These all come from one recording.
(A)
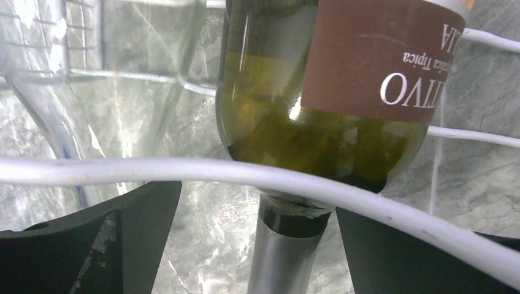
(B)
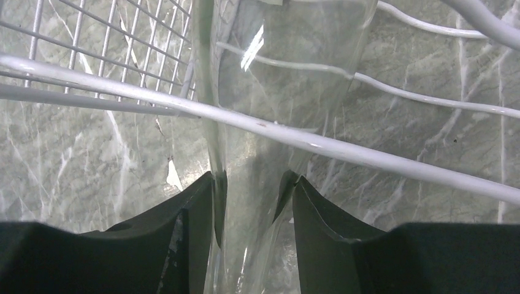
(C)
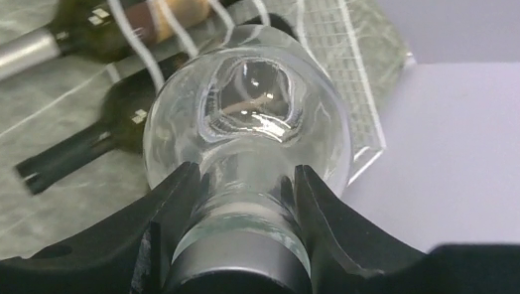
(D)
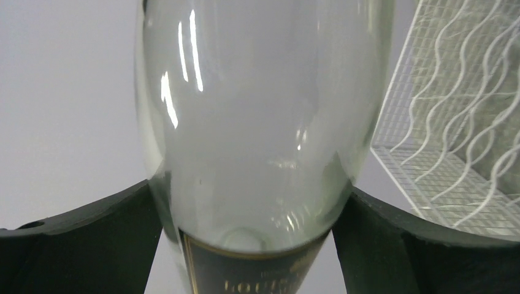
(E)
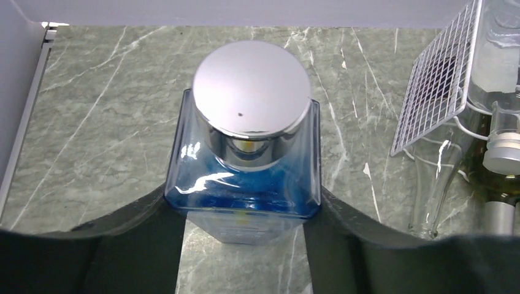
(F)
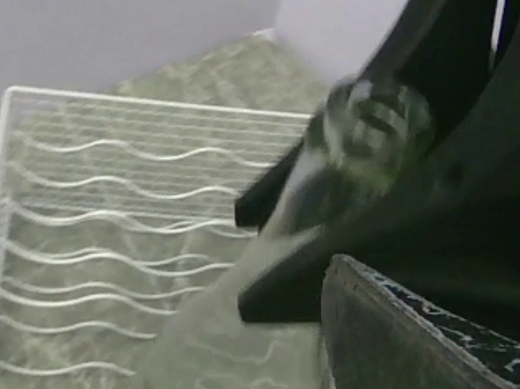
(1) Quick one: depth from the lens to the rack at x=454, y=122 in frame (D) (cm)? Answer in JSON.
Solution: {"value_cm": 44.8}
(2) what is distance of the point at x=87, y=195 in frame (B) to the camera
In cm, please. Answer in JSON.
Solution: {"value_cm": 20.7}
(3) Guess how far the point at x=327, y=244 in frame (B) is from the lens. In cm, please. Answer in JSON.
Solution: {"value_cm": 6.2}
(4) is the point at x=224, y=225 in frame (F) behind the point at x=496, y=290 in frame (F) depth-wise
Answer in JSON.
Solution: {"value": true}
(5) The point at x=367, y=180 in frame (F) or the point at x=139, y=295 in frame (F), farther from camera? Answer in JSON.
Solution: {"value": "point at x=139, y=295 in frame (F)"}
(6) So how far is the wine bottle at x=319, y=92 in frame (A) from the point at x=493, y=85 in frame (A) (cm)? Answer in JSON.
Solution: {"value_cm": 11.0}
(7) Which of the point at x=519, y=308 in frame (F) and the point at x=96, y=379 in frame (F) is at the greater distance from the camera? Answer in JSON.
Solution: {"value": "point at x=96, y=379 in frame (F)"}
